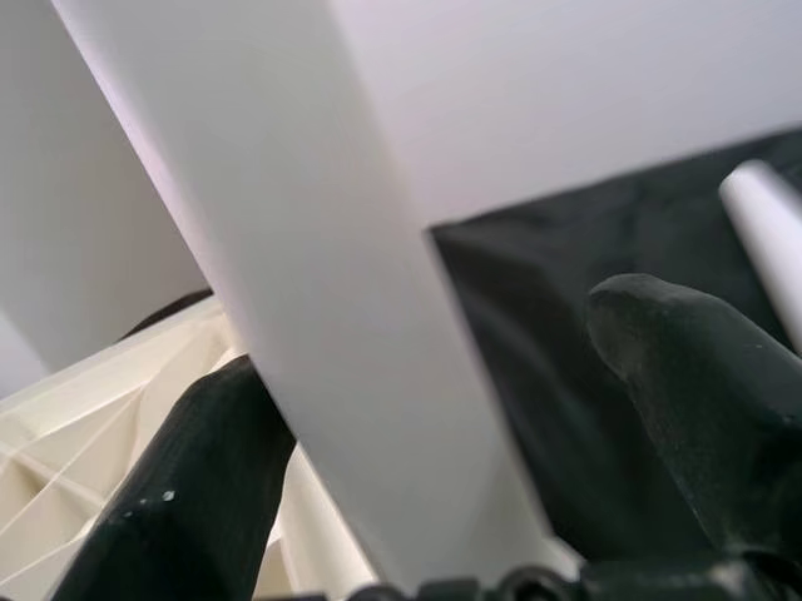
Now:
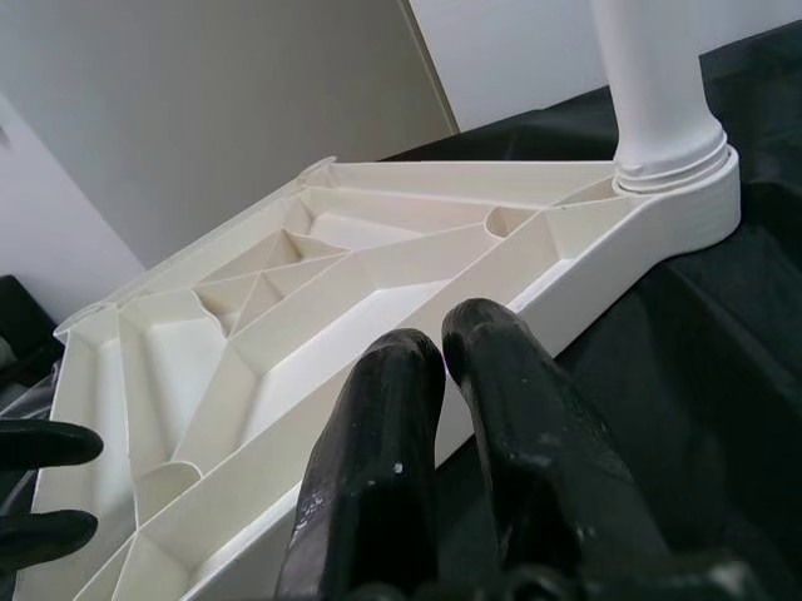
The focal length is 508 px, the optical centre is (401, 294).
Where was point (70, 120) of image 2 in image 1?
out of view
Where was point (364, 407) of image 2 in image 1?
on the gripper
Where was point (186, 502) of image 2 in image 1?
out of view
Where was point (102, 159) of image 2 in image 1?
out of view
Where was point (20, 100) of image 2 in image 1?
out of view
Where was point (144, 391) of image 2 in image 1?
out of view
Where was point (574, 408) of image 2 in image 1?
on the gripper
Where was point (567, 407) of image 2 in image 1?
on the gripper
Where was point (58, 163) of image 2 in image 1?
out of view
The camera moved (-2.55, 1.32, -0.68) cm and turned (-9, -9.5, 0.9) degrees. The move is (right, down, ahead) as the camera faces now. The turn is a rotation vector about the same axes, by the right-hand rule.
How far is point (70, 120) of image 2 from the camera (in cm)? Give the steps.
Match in image 1: out of view, so can't triangulate
Depth by eye ~ 84.0 cm
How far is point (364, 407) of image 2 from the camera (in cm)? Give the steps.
Match in image 1: it moves with the camera, so can't triangulate
Depth by eye ~ 6.8 cm
